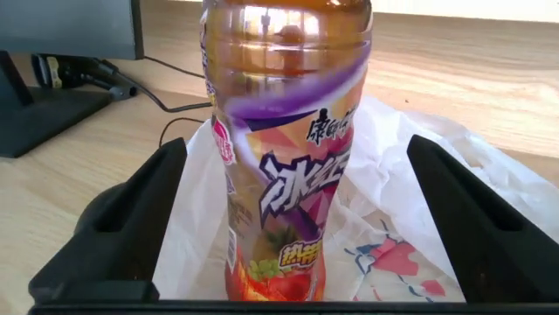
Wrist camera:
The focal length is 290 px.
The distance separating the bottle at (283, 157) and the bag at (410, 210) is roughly 7.0 inches.
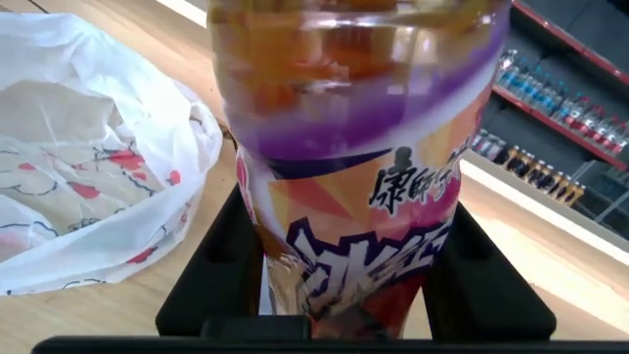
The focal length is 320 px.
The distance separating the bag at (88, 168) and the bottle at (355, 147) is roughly 15.3 inches.
